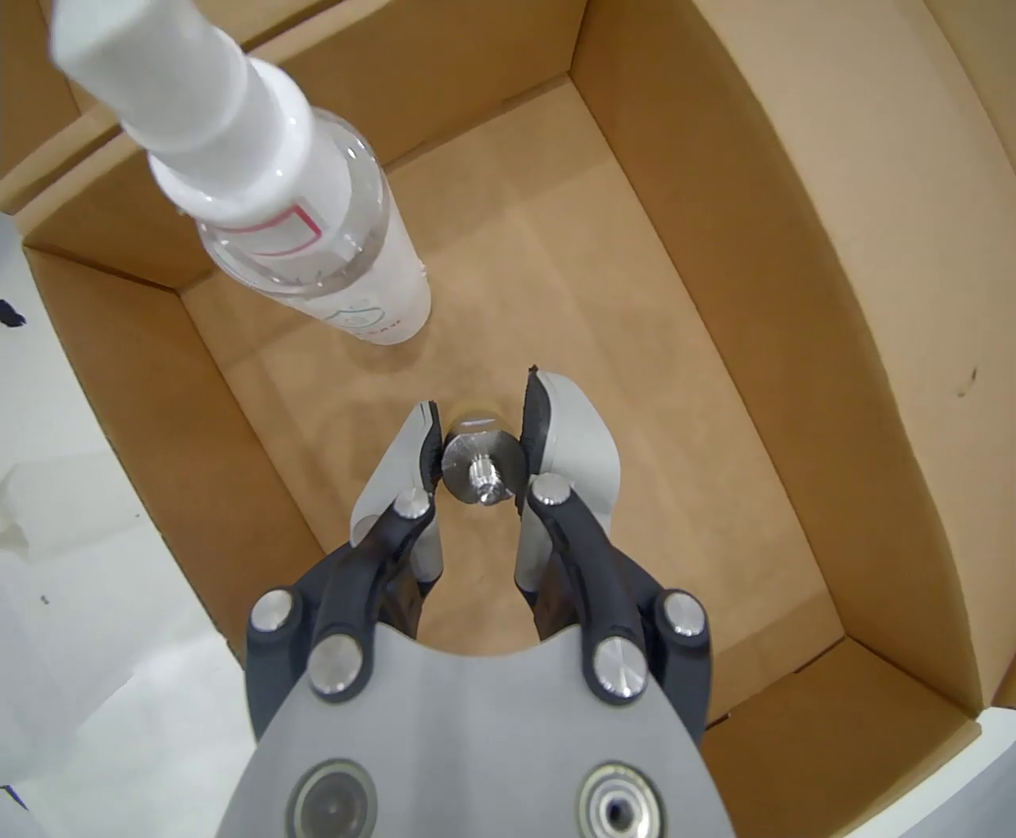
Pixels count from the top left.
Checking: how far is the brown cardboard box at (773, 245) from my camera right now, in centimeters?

12.2

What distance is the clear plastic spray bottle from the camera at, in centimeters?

5.8

